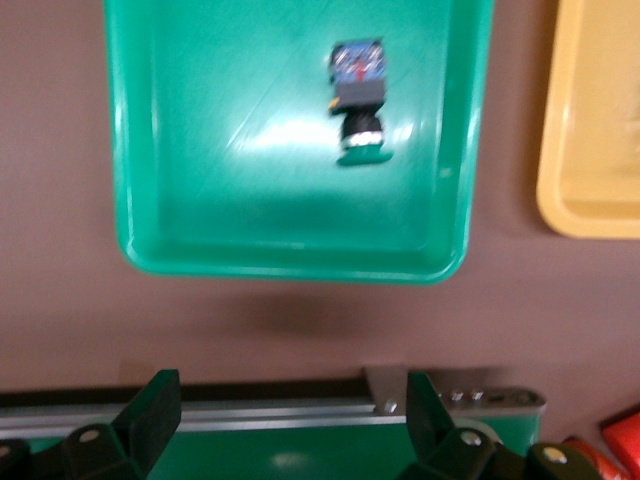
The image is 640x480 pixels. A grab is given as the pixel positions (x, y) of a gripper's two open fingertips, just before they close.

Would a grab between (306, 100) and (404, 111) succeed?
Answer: Yes

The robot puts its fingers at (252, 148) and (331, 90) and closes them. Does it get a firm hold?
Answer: No

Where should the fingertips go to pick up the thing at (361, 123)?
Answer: [[316, 107], [395, 105]]

